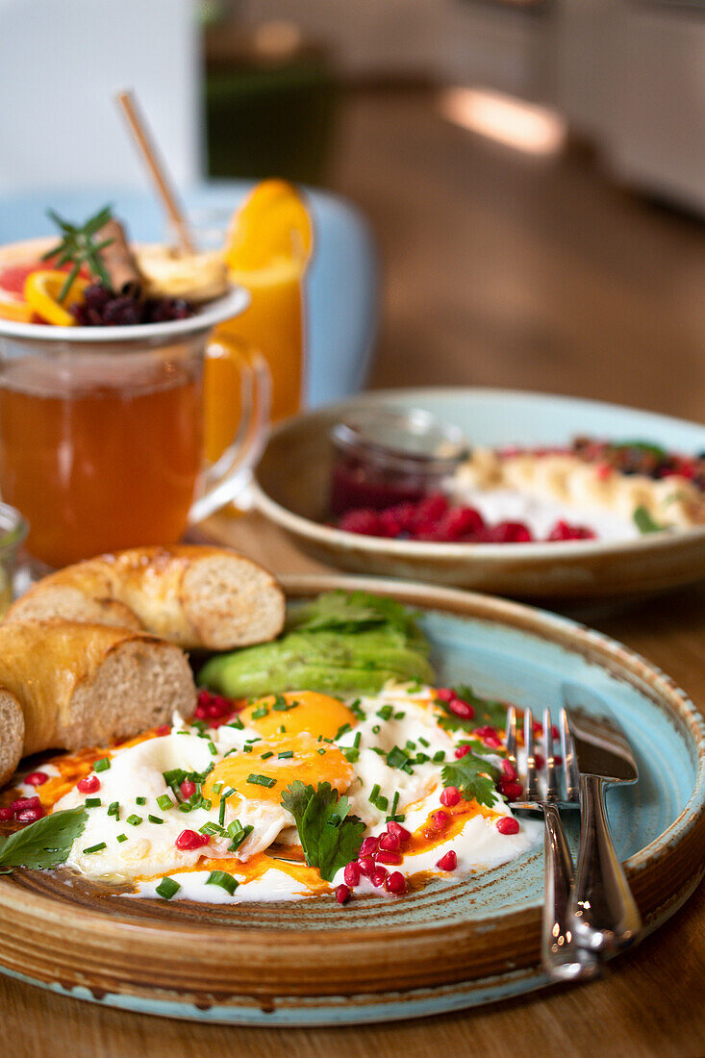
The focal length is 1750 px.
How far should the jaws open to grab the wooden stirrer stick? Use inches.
0.3 in

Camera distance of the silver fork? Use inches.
22.0 in

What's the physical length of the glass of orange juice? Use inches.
5.8 in

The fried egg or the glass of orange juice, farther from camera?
the glass of orange juice

